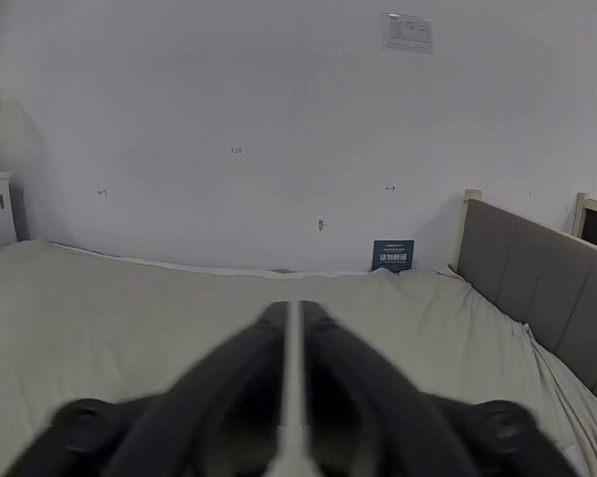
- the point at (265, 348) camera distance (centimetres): 8.7
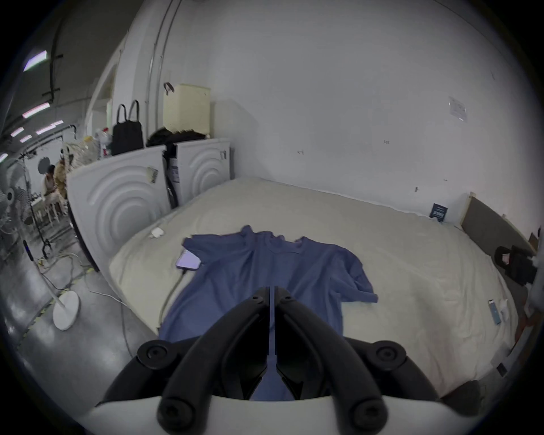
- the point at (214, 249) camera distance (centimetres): 49.6
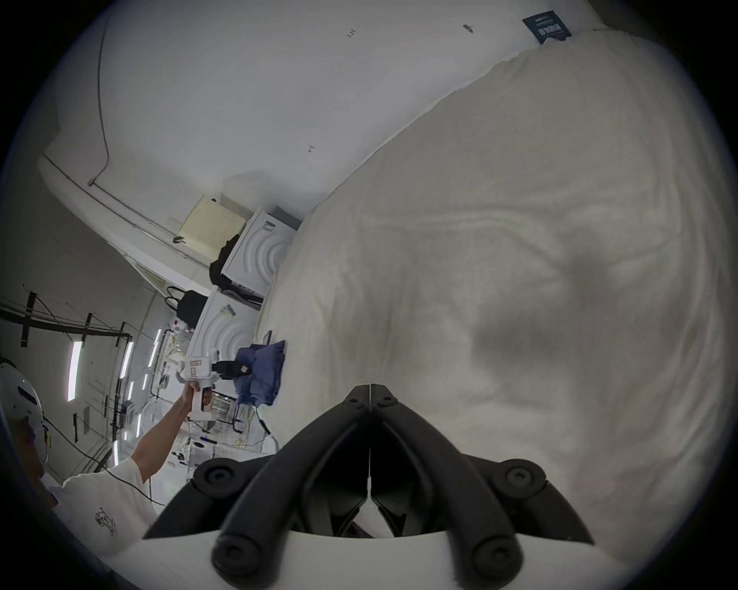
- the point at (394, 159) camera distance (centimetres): 56.7
